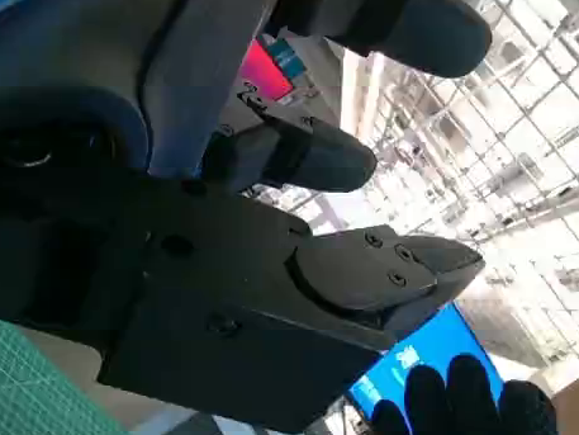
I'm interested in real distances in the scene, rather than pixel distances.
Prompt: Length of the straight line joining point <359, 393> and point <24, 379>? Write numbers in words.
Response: nine hundred twenty-five millimetres

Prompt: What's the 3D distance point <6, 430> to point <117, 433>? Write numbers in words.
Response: one hundred sixty-one millimetres

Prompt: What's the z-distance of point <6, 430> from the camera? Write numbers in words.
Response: three hundred sixty-eight millimetres

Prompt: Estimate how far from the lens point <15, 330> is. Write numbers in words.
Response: four hundred fifty millimetres

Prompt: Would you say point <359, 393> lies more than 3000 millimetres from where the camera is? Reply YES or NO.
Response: NO

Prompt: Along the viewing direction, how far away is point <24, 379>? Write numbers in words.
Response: four hundred twenty-one millimetres

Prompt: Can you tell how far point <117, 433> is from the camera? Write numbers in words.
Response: five hundred twelve millimetres

